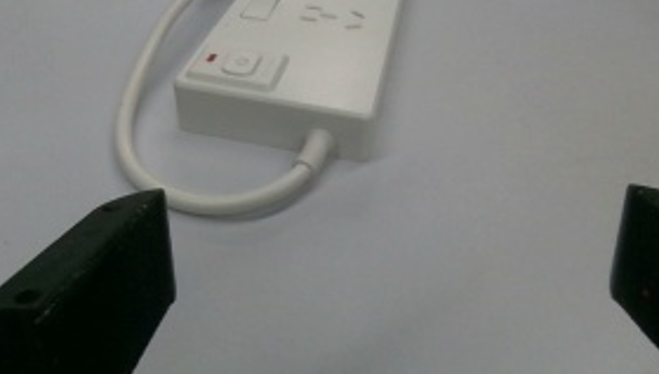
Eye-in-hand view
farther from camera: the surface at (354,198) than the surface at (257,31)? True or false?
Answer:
False.
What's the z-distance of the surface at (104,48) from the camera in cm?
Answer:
27.3 centimetres.
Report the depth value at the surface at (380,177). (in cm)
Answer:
21.7 centimetres.
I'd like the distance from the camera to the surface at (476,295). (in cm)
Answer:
17.8 centimetres.
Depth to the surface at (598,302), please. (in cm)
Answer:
17.9 centimetres.
